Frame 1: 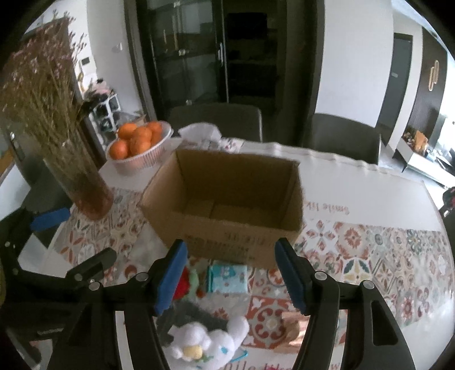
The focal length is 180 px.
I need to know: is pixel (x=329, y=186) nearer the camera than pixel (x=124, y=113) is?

Yes

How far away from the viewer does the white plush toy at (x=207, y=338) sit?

179 millimetres

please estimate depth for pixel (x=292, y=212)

268 millimetres

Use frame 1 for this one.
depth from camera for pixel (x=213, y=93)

1339 millimetres

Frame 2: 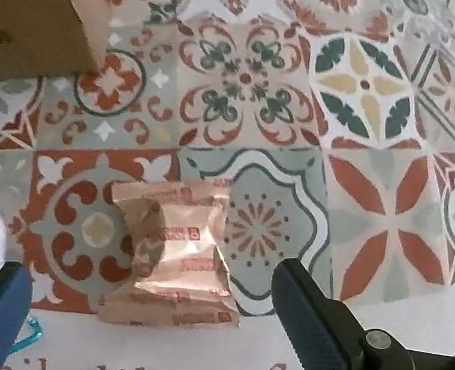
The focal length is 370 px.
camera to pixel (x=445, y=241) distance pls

227 millimetres

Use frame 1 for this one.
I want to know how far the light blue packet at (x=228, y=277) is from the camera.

282 millimetres

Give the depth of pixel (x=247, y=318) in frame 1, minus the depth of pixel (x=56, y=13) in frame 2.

87 millimetres

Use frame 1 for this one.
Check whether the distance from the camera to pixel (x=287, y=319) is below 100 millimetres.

No

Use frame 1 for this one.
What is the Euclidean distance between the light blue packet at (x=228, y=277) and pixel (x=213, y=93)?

1486 millimetres

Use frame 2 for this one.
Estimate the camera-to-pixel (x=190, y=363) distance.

190 millimetres

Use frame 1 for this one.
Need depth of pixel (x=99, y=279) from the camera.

95 millimetres

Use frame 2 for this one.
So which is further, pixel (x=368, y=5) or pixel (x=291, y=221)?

Pixel (x=368, y=5)

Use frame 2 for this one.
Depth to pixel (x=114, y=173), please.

215 millimetres

